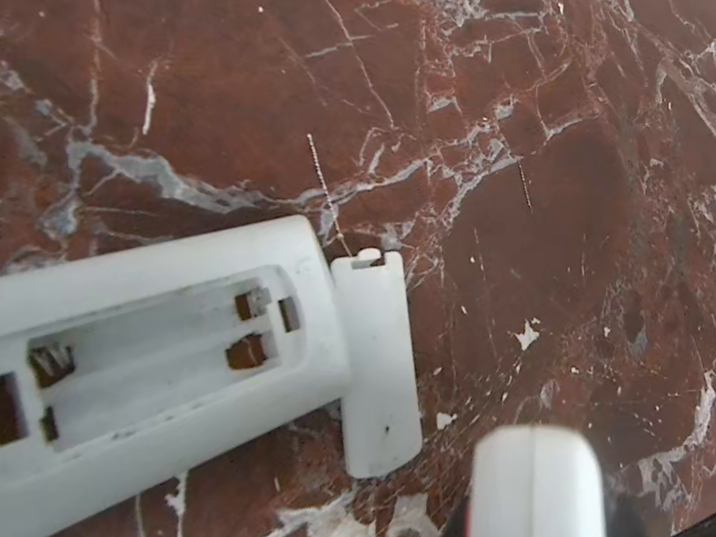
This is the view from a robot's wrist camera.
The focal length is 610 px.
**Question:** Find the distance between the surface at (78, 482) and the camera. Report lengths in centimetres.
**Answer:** Estimated at 14.8cm.

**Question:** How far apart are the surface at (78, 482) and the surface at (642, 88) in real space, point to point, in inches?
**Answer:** Best guess: 12.2in.

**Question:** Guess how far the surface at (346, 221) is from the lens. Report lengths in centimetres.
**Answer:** I'd estimate 20.9cm.

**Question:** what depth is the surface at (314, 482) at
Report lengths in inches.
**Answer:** 7.5in.

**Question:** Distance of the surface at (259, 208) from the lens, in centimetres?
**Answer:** It's about 19.6cm away.

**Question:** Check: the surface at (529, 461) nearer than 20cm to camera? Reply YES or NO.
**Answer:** YES

